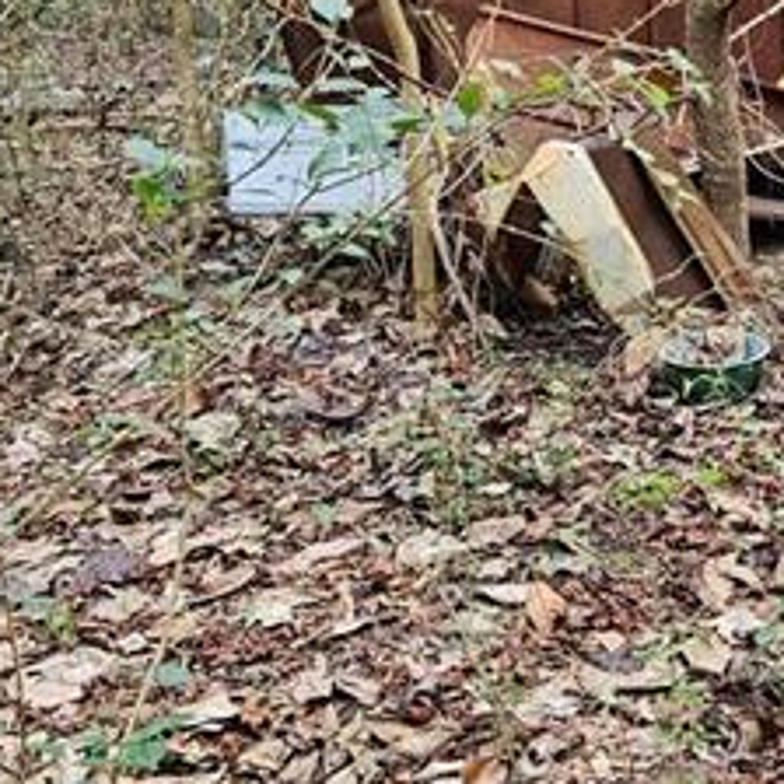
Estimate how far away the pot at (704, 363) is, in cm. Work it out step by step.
Edges: (651, 370), (771, 356)
Real size ≈ 28.1 cm
Apparent size = √((771 − 651)² + (370 − 356)²) = 121 px
Focal length ≈ 1780 px
Distance = focal length × real size / apparent size = 1780 × 28.1 / 121 = 413.4 cm
